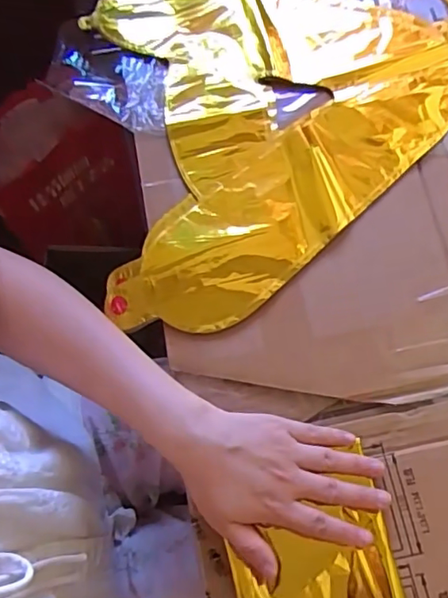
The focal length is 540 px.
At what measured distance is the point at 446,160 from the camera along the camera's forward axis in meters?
0.503

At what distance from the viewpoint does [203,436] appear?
0.383 metres

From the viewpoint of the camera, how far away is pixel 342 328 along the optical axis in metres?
0.451

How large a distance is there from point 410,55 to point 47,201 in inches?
28.12

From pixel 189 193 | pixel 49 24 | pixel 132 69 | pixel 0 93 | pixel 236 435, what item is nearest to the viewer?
pixel 236 435

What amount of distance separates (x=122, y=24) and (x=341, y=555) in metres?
0.552

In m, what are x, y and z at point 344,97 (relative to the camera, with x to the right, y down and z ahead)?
(0.115, -0.192, 0.532)

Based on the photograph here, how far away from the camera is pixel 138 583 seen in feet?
1.653

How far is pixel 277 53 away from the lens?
1.931ft

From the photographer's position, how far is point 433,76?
0.532 meters

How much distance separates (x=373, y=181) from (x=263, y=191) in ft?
0.328

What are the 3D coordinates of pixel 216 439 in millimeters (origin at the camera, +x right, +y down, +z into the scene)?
(-5, 101, 384)

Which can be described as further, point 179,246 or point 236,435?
point 179,246

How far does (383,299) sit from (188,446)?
20.5cm

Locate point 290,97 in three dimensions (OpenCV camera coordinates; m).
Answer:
(0.064, -0.193, 0.535)

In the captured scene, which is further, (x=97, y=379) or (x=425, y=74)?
(x=425, y=74)

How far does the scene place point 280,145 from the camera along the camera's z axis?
51.4 centimetres

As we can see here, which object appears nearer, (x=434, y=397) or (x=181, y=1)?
(x=434, y=397)

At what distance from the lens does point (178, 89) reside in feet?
1.804

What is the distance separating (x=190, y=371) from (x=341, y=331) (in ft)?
0.424

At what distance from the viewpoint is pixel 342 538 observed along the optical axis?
383 mm

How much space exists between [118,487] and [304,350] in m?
0.285

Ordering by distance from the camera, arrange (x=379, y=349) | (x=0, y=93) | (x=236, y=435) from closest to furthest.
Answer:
1. (x=236, y=435)
2. (x=379, y=349)
3. (x=0, y=93)
